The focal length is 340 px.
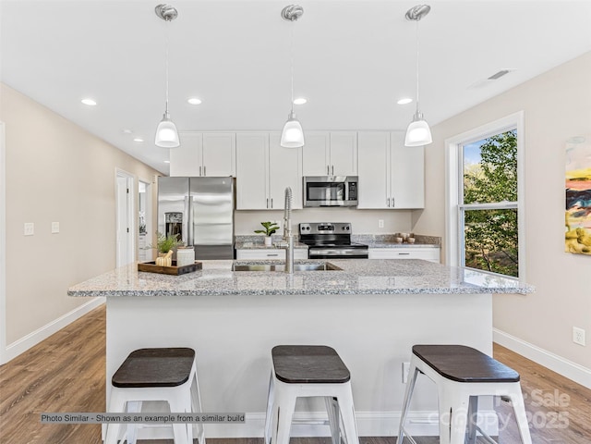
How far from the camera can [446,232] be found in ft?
13.1

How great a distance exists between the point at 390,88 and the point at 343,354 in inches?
91.9

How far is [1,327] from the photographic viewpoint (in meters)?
2.77

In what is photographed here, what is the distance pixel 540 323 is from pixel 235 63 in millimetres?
3197

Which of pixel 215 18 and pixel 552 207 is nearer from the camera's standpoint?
pixel 215 18

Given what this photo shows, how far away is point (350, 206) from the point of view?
4.59 meters

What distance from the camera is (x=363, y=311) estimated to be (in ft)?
6.02

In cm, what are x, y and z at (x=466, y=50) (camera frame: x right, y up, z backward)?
(119, 119, -234)

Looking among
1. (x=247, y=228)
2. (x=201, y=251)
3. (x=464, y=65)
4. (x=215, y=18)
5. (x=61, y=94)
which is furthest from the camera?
(x=247, y=228)

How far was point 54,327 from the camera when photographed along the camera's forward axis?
352 cm

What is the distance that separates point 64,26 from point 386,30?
1.96 meters

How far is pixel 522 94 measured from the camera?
2.94 meters

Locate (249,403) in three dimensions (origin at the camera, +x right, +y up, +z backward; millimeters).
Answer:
(-248, -984, -1823)

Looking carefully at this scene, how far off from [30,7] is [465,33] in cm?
256

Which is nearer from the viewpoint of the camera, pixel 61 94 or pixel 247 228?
pixel 61 94

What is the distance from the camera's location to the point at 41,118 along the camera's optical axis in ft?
10.9

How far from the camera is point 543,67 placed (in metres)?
2.61

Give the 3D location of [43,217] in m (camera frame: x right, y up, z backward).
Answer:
(-2.52, 0.04, -3.37)

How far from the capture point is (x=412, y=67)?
8.57 feet

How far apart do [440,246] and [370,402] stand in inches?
108

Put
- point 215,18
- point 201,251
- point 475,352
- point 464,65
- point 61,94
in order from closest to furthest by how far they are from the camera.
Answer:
point 475,352, point 215,18, point 464,65, point 61,94, point 201,251

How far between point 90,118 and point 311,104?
8.21 feet
